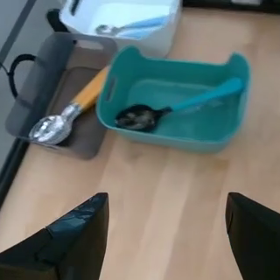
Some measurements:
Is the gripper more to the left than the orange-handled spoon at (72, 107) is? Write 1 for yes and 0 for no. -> 0
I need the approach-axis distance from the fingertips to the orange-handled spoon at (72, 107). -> Around 406 mm to go.
